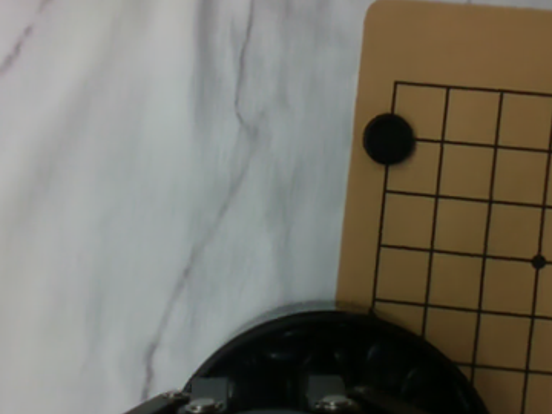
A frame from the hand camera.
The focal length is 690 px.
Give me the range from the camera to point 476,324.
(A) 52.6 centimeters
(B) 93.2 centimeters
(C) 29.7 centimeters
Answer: C
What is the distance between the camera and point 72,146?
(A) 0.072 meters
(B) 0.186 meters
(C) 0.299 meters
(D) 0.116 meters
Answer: C
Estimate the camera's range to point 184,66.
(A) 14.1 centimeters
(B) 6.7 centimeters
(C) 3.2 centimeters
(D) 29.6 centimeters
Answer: D
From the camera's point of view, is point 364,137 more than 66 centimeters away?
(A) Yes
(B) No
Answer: B
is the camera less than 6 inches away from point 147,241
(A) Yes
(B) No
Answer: B
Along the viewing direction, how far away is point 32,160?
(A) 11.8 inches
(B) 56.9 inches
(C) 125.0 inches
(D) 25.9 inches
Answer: A
